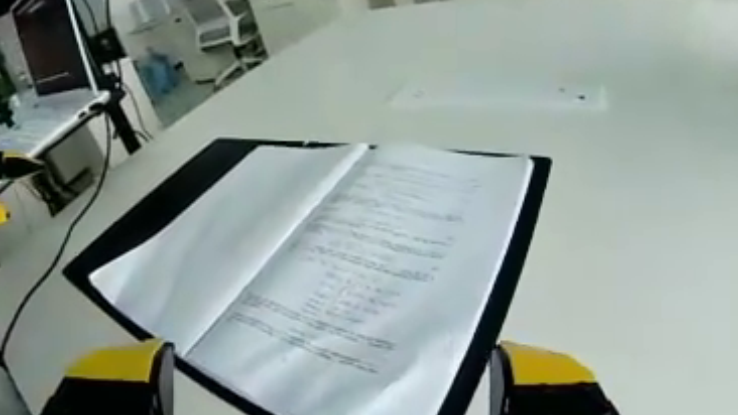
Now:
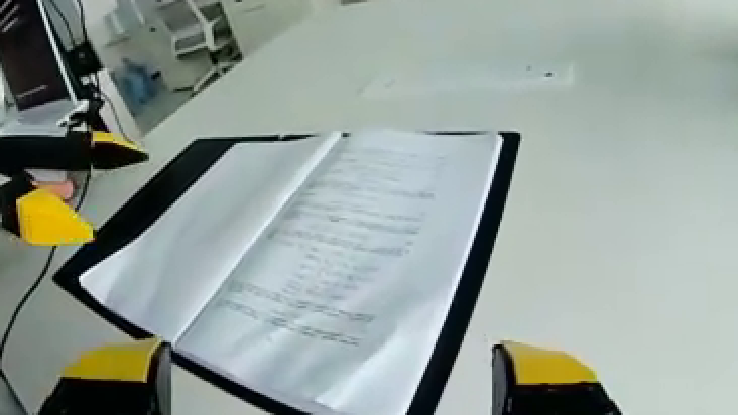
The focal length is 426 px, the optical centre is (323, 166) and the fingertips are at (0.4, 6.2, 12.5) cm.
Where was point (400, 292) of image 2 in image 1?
[423, 319]
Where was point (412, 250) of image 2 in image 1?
[437, 276]
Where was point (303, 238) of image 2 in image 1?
[325, 255]
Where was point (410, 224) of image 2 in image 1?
[436, 248]
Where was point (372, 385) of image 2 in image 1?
out of view
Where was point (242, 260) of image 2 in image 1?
[260, 273]
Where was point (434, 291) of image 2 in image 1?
[457, 320]
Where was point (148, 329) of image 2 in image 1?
[158, 335]
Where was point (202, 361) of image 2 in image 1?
[214, 375]
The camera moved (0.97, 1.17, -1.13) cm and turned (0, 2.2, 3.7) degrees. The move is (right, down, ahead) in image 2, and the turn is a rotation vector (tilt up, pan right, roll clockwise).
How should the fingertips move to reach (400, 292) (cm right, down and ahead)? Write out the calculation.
Match in image 1: (423, 319)
Lens distortion: too large to triangulate
Depth ~ 27.3 cm
Right of the camera ~ 5.2 cm
Down from the camera ~ 8.4 cm
From the fingertips = (right, down, depth) - fingertips = (5.2, 8.4, 27.3) - (0.4, 6.2, 12.5) = (4.8, 2.2, 14.8) cm
Between the fingers? no
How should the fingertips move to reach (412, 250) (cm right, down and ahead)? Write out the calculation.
Match in image 1: (437, 276)
Lens distortion: too large to triangulate
Depth ~ 30.6 cm
Right of the camera ~ 6.6 cm
Down from the camera ~ 6.2 cm
From the fingertips = (right, down, depth) - fingertips = (6.6, 6.2, 30.6) - (0.4, 6.2, 12.5) = (6.2, 0.0, 18.1) cm
Between the fingers? no
